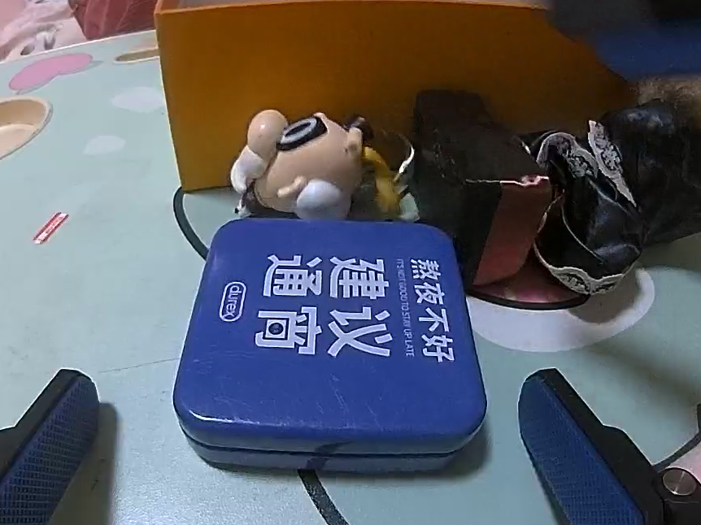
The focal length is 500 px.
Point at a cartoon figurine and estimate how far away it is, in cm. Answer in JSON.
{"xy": [302, 168], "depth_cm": 14.5}
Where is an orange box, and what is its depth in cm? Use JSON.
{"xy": [339, 29], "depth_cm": 14.8}
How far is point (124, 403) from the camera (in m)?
0.114
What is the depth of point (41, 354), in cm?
12.3
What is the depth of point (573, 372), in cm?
11.9
